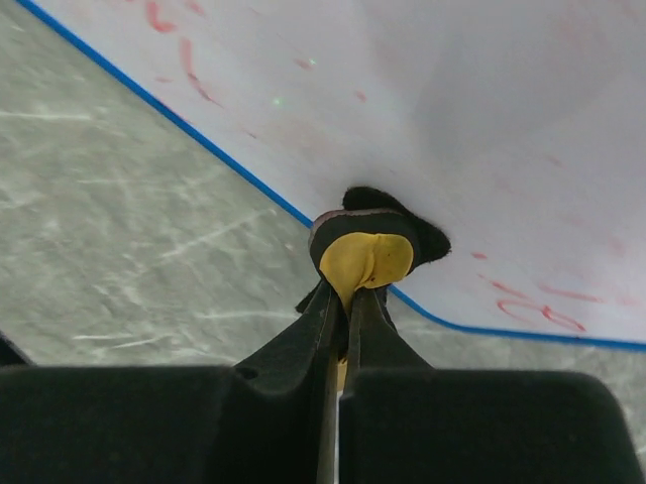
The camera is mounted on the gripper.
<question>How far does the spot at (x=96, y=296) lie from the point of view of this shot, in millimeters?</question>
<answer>199 millimeters.</answer>
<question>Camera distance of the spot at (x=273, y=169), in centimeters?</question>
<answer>17.7 centimeters.</answer>
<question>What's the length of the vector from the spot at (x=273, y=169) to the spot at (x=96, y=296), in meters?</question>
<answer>0.097 meters.</answer>
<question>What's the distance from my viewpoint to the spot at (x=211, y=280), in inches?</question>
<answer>7.9 inches.</answer>
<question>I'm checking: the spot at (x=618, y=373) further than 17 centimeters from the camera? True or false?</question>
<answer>True.</answer>
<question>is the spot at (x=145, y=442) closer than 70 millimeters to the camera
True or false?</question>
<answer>True.</answer>
